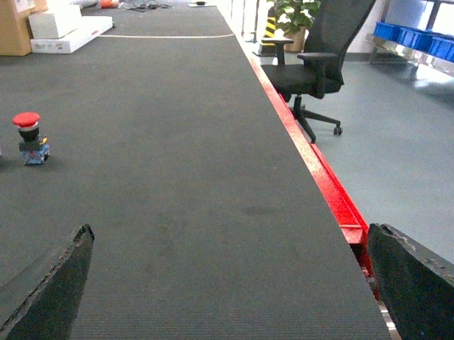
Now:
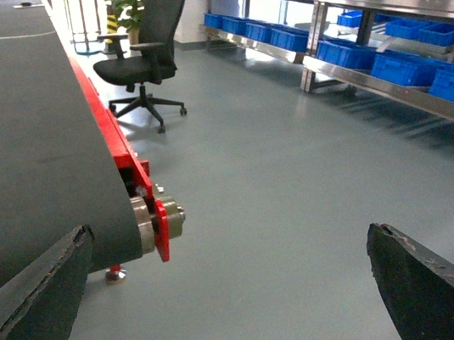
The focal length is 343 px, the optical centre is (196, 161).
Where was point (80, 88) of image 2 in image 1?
[273, 109]
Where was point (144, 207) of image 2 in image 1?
hidden
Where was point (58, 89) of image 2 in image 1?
[249, 106]
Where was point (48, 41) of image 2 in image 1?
[228, 44]
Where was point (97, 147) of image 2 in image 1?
[313, 203]
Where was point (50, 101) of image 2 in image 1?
[242, 121]
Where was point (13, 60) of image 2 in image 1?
[197, 63]
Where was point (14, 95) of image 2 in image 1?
[203, 106]
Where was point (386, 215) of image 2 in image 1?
out of view
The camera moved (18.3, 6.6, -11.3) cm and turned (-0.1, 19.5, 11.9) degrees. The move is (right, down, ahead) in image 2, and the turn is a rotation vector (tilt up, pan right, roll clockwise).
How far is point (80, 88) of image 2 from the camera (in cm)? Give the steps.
Same point in image 1: (273, 109)
Lens distortion: small
Without the rotation = (273, 109) rotated by (0.1, -19.5, -11.9) degrees = (143, 107)
Shift in x = 143 - 80 = 63 px
Pixels from centre = 143 - 196 = -53 px
Depth = (focal length × move right - pixels from centre × move ahead) / shift = (343 × 18.3 - (-53) × (-11.3)) / 63 = (6276.9 - 598.9) / 63 = 5678 / 63 = 90.1 cm
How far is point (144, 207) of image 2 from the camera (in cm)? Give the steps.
Same point in image 1: hidden, so can't triangulate
Estimated depth ≈ 48.5 cm
